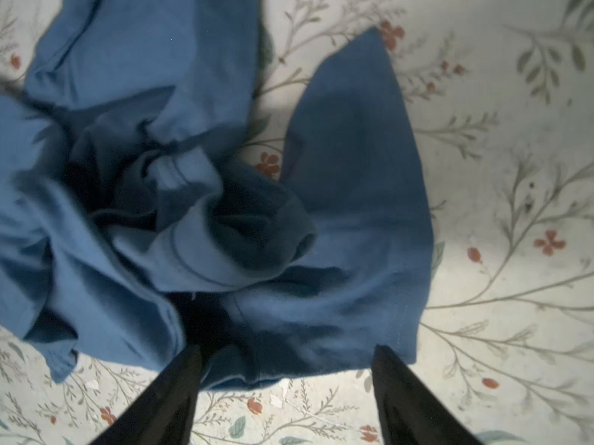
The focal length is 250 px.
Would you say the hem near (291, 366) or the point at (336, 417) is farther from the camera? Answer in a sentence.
Checking the hem near (291, 366) against the point at (336, 417), the farther from the camera turns out to be the point at (336, 417).
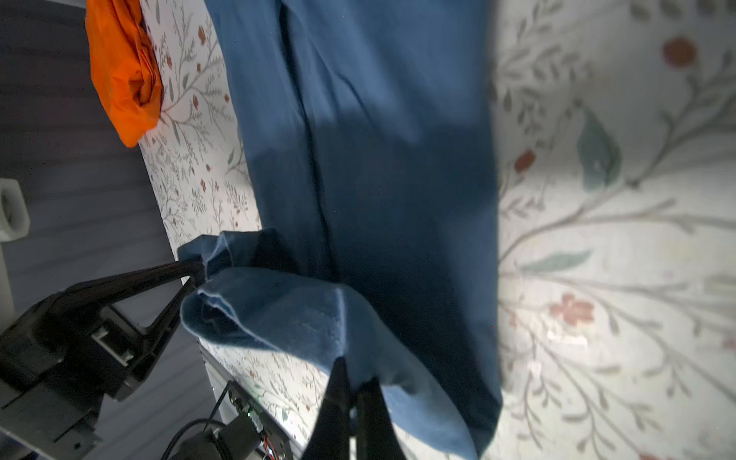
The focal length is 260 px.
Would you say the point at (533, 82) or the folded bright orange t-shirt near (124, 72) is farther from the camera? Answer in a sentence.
Checking the point at (533, 82) against the folded bright orange t-shirt near (124, 72), the farther from the camera turns out to be the folded bright orange t-shirt near (124, 72).
